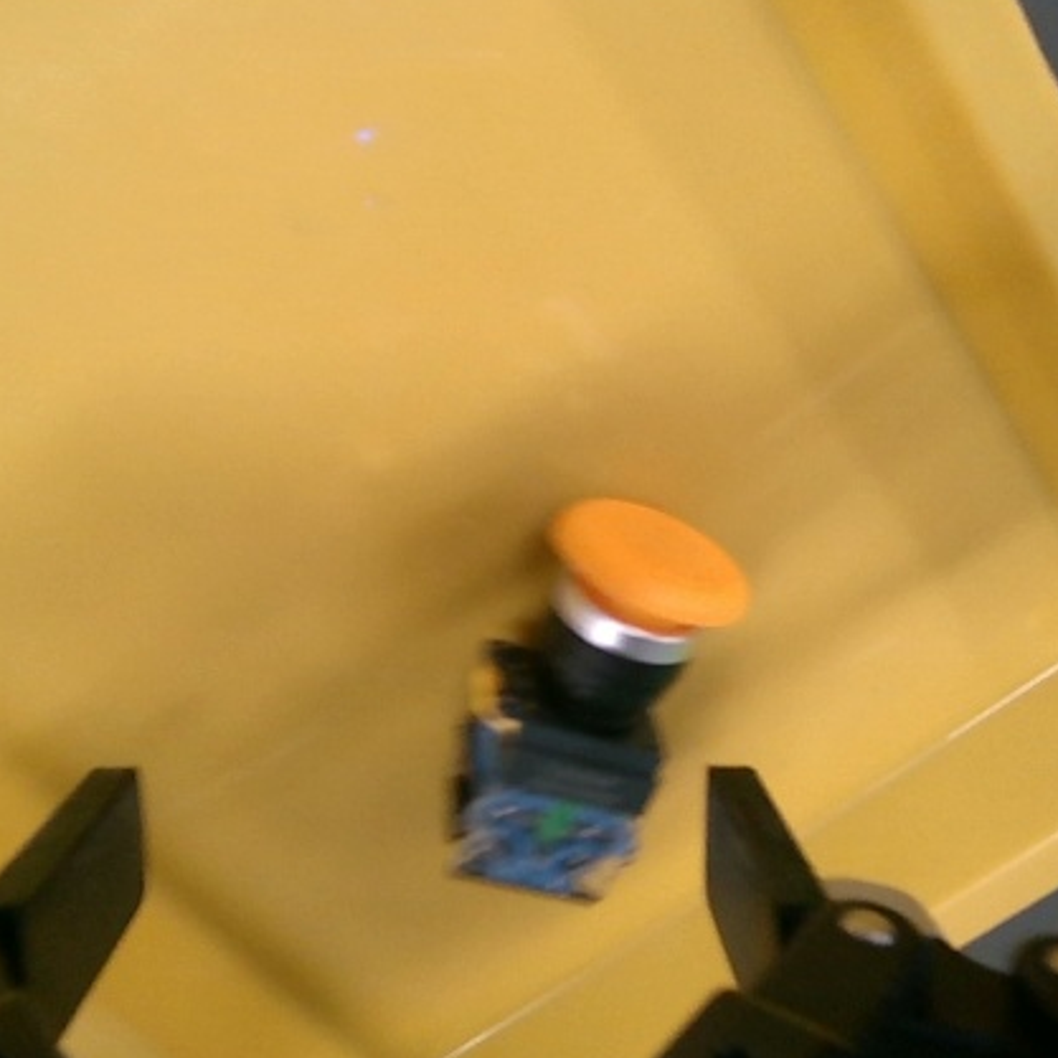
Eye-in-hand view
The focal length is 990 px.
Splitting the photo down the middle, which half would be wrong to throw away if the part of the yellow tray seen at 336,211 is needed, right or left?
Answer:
left
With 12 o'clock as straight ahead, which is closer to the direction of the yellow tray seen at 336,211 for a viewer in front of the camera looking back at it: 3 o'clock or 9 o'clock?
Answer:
3 o'clock
